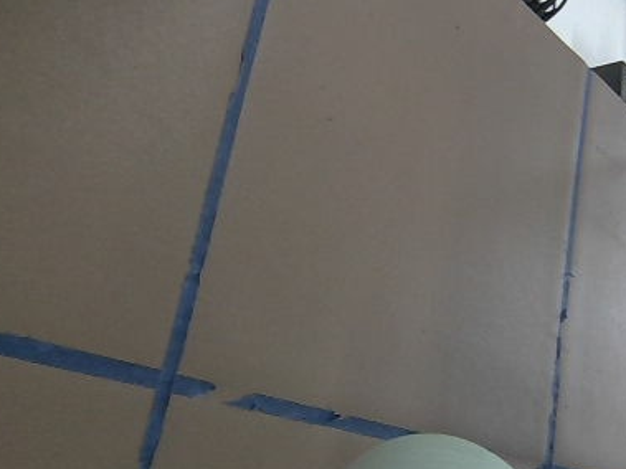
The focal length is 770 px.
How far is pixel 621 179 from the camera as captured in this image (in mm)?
806

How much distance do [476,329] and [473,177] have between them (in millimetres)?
122

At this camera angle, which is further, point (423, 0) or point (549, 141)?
point (549, 141)

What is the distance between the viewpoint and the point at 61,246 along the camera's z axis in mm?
376

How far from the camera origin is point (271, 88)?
472 millimetres

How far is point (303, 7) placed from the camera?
1.628ft

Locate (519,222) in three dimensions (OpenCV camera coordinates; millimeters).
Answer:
(179, -11, 656)

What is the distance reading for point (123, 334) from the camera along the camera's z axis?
394 millimetres

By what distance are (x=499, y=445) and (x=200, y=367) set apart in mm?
296

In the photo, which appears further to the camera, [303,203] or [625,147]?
[625,147]

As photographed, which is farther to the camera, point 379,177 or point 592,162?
point 592,162

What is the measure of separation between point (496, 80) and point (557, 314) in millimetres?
220

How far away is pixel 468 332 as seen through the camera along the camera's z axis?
593mm

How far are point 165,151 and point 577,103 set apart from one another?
19.05 inches

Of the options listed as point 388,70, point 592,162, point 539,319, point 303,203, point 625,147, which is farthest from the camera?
point 625,147

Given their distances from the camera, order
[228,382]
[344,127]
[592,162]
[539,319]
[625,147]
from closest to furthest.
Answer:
[228,382] < [344,127] < [539,319] < [592,162] < [625,147]

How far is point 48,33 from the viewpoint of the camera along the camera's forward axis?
379mm

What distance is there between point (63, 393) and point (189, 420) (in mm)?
72

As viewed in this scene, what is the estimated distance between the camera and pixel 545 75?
0.708 meters

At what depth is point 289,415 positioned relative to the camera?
46.4cm

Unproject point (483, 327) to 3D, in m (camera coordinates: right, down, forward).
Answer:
(0.135, 0.074, 0.607)

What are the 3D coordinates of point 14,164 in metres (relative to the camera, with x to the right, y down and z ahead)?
(-0.137, -0.032, 0.363)

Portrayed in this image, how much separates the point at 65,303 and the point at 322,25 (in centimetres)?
24.9
